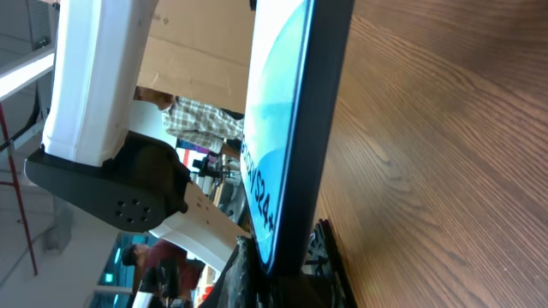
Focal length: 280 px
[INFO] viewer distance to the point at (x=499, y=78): 0.299 metres
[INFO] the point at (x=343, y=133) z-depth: 0.607 metres
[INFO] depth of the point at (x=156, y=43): 0.754 metres
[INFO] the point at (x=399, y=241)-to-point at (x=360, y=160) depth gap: 0.140 metres
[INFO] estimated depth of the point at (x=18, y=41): 2.988 metres
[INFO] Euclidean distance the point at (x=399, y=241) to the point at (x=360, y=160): 0.178 metres
